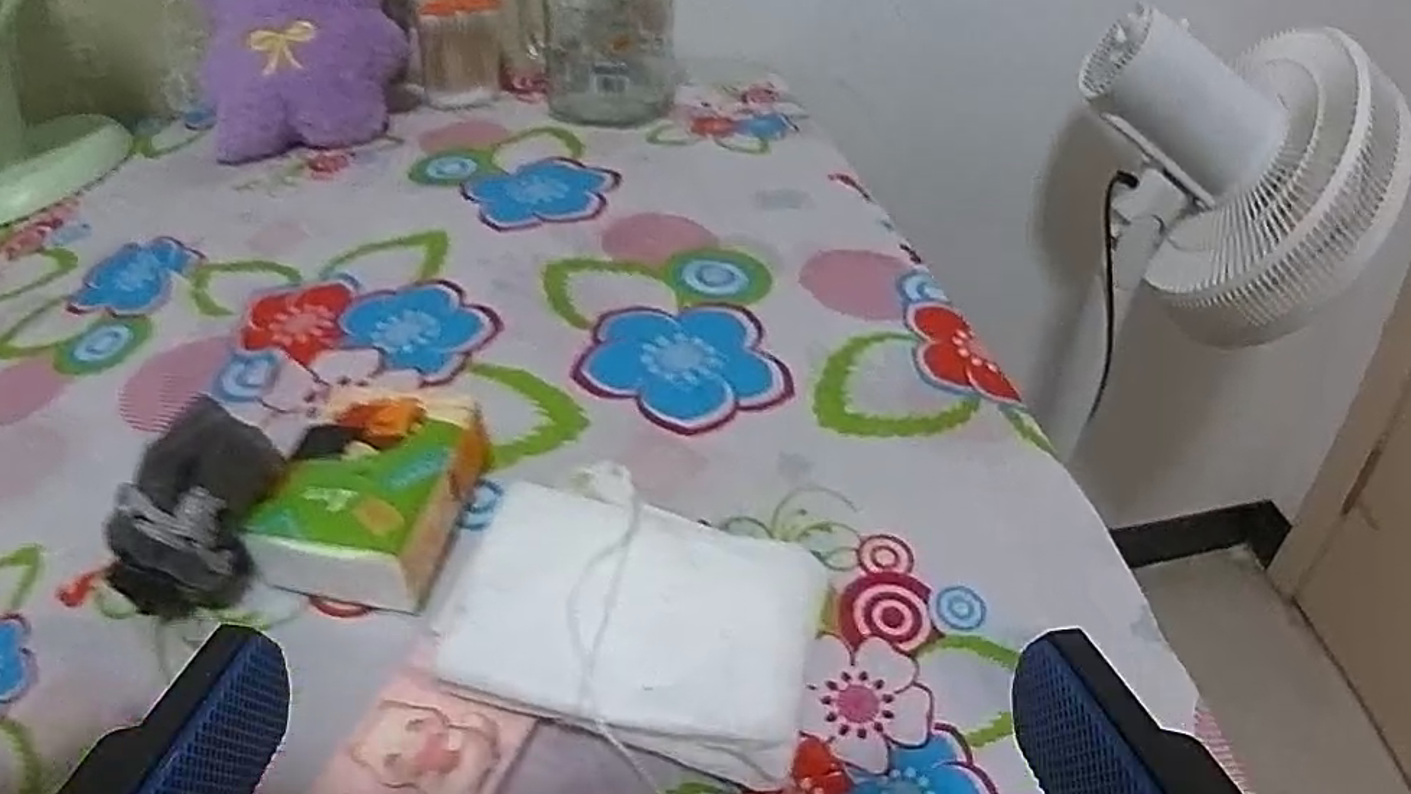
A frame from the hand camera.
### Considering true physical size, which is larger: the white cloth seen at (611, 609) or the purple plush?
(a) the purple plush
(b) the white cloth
(a)

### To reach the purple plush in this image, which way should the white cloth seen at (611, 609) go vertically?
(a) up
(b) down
(a)

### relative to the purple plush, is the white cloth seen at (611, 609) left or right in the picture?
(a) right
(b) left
(a)

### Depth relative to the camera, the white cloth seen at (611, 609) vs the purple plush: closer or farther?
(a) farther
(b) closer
(b)

